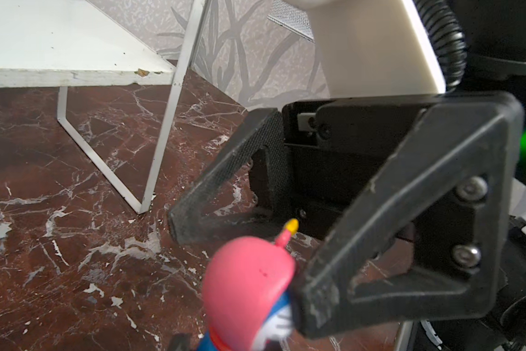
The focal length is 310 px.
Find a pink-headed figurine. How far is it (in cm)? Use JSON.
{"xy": [249, 273], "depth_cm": 7.8}
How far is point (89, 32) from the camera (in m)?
0.272
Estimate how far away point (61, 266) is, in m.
0.278
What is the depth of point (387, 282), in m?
0.099
